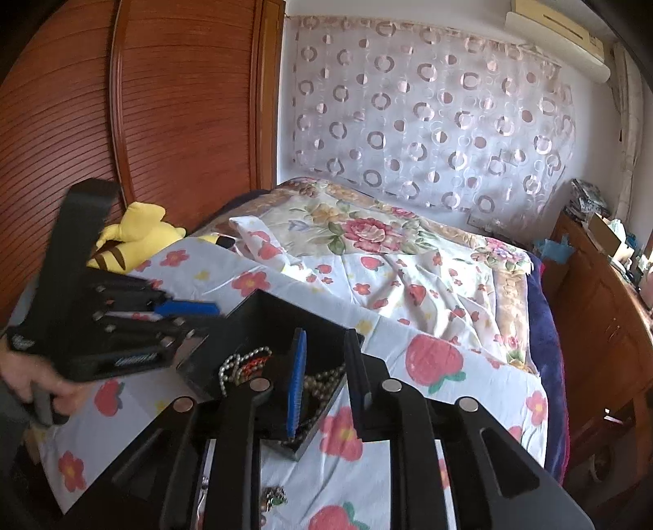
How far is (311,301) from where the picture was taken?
0.337 meters

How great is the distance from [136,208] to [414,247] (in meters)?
0.983

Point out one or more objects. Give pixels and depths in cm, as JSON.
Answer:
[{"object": "black box", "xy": [261, 314], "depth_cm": 27.4}]

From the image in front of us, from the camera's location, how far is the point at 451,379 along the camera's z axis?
249 mm

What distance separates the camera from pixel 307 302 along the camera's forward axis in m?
0.337

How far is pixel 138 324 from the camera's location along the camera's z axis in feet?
0.413

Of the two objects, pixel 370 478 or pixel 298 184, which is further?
pixel 298 184

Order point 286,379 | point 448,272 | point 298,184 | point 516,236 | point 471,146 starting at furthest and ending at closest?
point 516,236 → point 471,146 → point 298,184 → point 448,272 → point 286,379

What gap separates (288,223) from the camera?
100.3cm

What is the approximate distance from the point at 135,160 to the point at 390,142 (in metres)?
1.677

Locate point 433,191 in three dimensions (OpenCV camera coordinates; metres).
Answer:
(0.832, -0.646, 1.740)

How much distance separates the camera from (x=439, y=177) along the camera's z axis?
65.16 inches

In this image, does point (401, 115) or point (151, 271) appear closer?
point (151, 271)

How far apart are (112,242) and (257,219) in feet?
1.835

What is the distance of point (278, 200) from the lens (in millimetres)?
1133

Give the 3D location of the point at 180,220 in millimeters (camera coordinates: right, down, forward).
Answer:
(-606, -229, 908)

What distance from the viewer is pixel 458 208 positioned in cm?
171.3

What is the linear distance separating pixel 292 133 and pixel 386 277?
176.9cm
